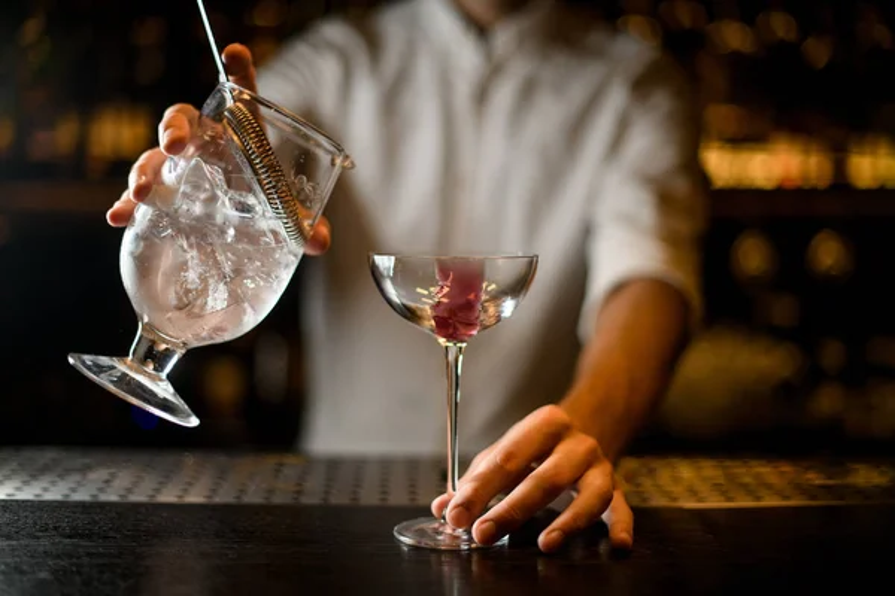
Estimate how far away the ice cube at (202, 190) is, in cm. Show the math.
Endpoints: (198, 158), (198, 218)
Real size ≈ 4.9 cm
Apparent size = 218 − 158 = 60 px
Focal length ≈ 1200 px
Distance from the camera = focal length × real size / apparent size = 1200 × 4.9 / 60 = 98.0 cm
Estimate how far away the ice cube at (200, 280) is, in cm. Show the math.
Endpoints: (201, 239), (201, 313)
Real size ≈ 6.1 cm
Apparent size = 313 − 239 = 74 px
Distance from the camera = focal length × real size / apparent size = 1200 × 6.1 / 74 = 98.9 cm
